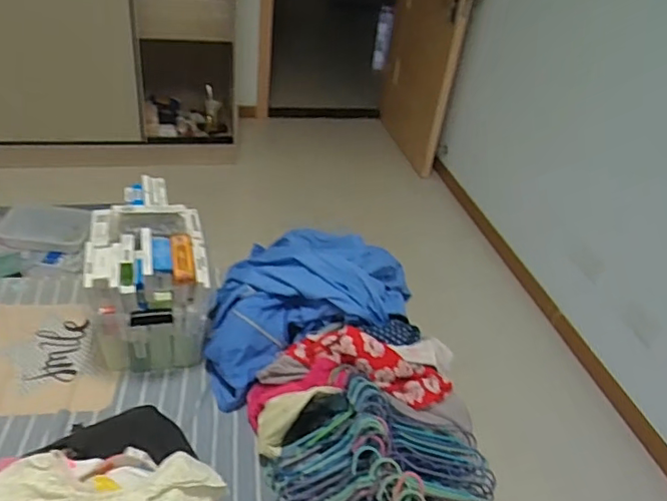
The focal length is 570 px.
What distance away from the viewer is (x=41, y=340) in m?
1.397

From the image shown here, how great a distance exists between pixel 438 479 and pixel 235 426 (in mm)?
450

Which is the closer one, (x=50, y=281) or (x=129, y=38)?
(x=50, y=281)

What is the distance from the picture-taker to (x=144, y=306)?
48.02 inches

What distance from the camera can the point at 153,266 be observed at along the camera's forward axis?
3.952 feet

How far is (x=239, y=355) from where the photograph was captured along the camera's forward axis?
4.203 ft

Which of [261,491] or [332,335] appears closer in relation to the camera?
[261,491]

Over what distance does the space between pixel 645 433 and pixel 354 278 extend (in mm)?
1214

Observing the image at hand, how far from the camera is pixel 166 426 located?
3.856 feet

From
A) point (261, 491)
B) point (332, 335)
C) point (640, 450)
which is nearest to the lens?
point (261, 491)

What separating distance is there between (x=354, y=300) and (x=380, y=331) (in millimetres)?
96

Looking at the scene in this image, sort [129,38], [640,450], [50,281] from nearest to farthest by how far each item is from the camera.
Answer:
[50,281], [640,450], [129,38]

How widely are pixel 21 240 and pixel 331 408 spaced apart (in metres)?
1.727

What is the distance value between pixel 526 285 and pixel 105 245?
1913 mm

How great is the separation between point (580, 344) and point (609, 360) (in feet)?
0.432

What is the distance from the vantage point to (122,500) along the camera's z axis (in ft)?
2.312

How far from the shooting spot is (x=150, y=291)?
4.001 feet

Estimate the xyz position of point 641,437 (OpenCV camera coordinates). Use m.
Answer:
(1.026, 0.622, 1.890)

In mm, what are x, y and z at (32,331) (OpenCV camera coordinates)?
(-749, 201, 1412)

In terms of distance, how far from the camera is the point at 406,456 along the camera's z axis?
1157 mm

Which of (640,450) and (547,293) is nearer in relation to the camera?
(640,450)

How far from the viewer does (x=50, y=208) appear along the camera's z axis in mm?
2400

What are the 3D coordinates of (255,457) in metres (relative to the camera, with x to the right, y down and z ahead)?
(-0.163, 0.434, 1.191)
